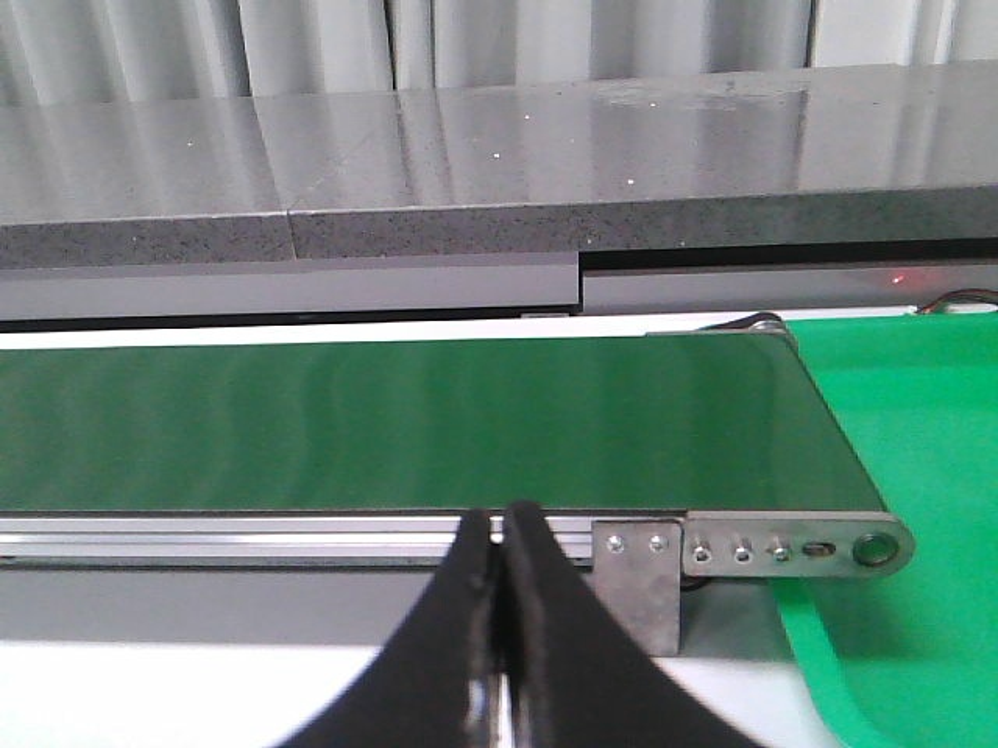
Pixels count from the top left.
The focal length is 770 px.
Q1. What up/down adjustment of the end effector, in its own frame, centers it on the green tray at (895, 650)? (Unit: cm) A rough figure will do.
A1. Down by 15 cm

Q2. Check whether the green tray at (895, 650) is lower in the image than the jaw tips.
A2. Yes

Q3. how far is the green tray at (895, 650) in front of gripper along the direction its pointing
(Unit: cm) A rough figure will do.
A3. 15 cm

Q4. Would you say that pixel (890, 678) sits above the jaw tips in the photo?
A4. No

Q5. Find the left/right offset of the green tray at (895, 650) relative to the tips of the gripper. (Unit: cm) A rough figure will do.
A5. Right by 16 cm

